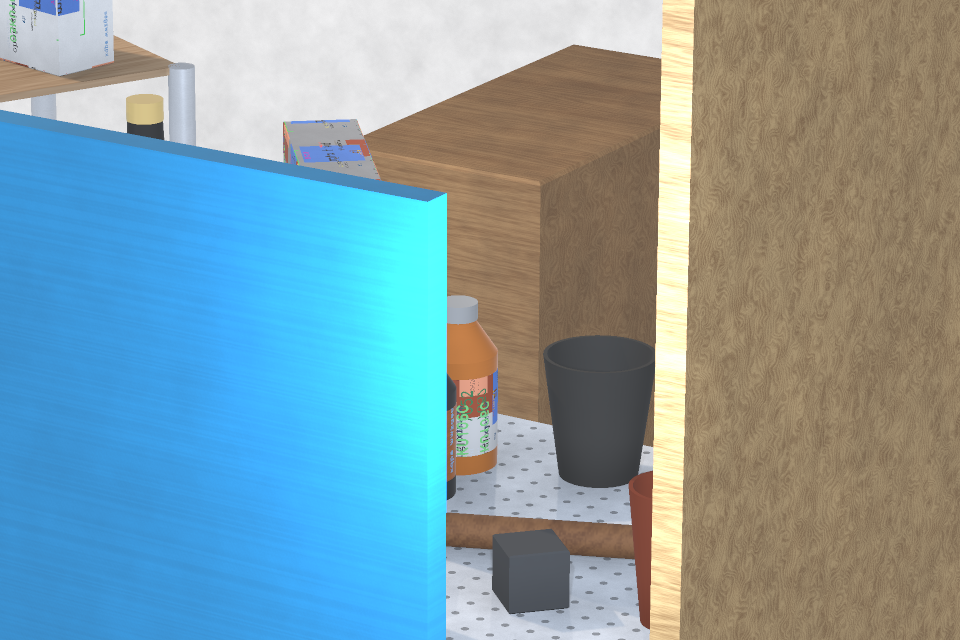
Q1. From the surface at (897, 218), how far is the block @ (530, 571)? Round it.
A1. 0.4 metres

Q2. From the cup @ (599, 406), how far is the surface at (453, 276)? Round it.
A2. 1.4 metres

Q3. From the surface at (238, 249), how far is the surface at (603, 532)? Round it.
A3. 0.7 metres

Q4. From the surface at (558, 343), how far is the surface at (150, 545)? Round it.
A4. 0.7 metres

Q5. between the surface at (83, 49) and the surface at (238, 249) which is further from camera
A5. The surface at (83, 49)

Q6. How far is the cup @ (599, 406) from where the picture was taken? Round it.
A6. 3.0 metres

